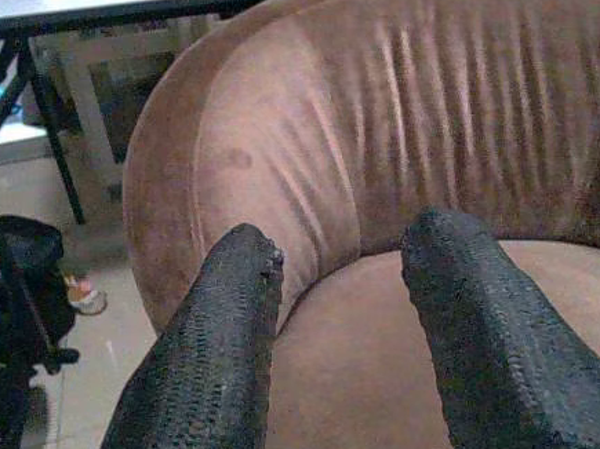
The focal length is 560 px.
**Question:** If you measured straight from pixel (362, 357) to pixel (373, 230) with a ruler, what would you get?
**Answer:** about 22.3cm

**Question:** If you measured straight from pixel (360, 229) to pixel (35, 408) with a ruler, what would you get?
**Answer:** about 76.2cm

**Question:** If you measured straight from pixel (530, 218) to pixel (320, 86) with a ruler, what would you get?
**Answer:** about 35.9cm

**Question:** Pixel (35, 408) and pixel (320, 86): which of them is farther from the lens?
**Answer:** pixel (35, 408)

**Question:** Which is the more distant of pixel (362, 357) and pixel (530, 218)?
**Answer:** pixel (530, 218)

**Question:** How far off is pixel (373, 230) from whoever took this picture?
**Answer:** about 80.1cm

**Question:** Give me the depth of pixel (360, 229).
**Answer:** about 79.3cm

